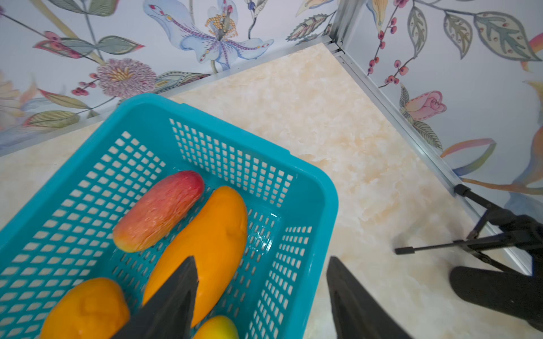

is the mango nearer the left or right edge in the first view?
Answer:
Left
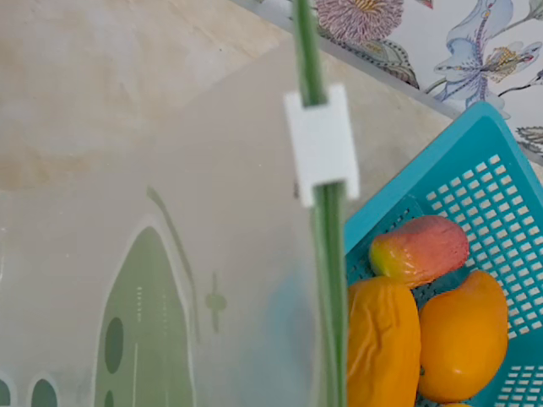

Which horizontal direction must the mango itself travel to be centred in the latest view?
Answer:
Left
